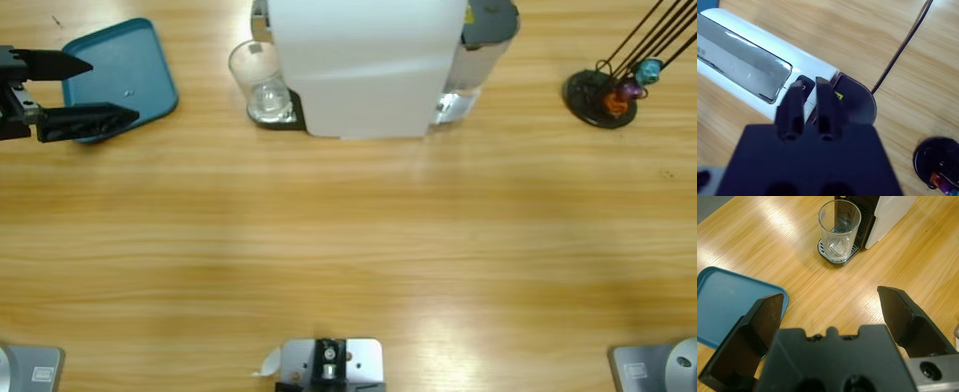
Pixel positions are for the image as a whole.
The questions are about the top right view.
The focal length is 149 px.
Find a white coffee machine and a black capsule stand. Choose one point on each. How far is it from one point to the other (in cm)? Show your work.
White coffee machine: at (744, 67), depth ≈ 16.8 cm
Black capsule stand: at (940, 162), depth ≈ 31.1 cm
Gap in the image plane ≈ 39.7 cm
Depth gap = 31.1 − 16.8 = 14.3 cm
Distance = √(gap in the image plane² + depth gap²) = √(39.7² + 14.3²) = 42.2 cm
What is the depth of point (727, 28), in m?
0.183
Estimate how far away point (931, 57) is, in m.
0.336
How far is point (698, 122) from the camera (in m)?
0.428
